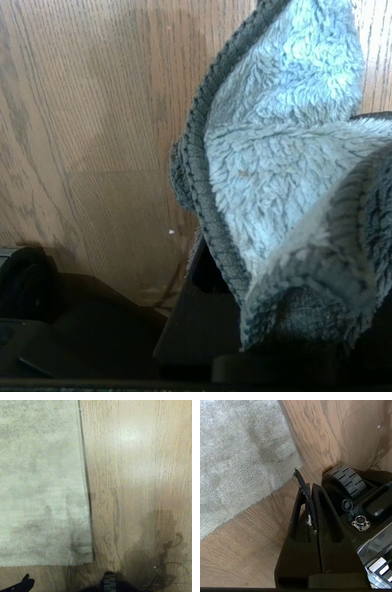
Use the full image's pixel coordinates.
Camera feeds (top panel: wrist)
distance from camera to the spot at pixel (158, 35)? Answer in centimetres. 41.3 centimetres
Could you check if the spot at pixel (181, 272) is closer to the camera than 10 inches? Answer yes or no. no
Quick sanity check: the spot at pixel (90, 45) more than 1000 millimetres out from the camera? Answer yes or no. no
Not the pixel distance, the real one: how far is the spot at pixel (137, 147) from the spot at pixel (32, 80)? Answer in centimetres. 14.2 centimetres
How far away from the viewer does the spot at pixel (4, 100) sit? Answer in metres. 0.473 metres
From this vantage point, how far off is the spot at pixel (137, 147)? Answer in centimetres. 47.0 centimetres
